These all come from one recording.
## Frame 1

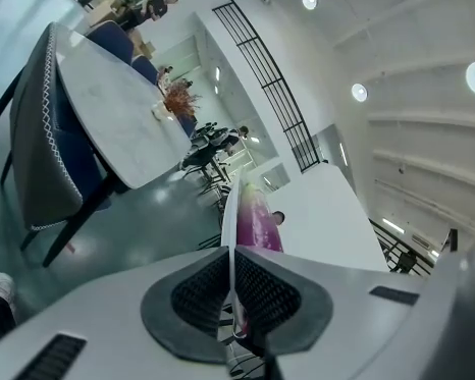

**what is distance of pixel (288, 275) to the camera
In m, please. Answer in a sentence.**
Relative to the camera, pixel (288, 275) sits at a depth of 0.07 metres.

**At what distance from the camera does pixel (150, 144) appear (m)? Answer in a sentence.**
Looking through the camera, pixel (150, 144) is about 0.57 metres away.

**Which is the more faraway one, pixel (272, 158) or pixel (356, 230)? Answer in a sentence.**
In this photo, of pixel (272, 158) and pixel (356, 230), the more distant one is pixel (272, 158).

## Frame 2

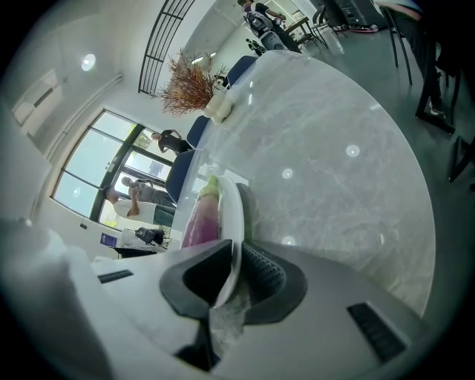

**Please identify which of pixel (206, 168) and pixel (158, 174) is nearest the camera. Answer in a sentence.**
In the depth comparison of pixel (206, 168) and pixel (158, 174), the closer one is pixel (206, 168).

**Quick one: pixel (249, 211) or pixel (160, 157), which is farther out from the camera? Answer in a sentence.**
Given pixel (160, 157) and pixel (249, 211), the farther one from the lens is pixel (160, 157).

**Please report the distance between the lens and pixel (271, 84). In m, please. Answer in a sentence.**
The z-distance from the camera to pixel (271, 84) is 0.20 metres.

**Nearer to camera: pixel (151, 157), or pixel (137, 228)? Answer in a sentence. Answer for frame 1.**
Between pixel (151, 157) and pixel (137, 228), the one more in the foreground is pixel (151, 157).

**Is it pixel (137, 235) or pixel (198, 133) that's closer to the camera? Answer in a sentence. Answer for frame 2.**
Comparing pixel (137, 235) and pixel (198, 133), the smaller distance from the camera belongs to pixel (198, 133).

